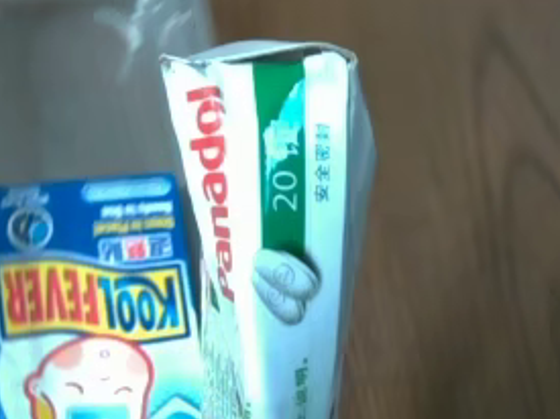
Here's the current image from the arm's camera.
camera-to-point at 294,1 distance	445 mm
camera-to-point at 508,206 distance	461 mm
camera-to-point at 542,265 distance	459 mm
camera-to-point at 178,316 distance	343 mm
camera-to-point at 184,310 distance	345 mm
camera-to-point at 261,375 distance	76 mm
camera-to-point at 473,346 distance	429 mm
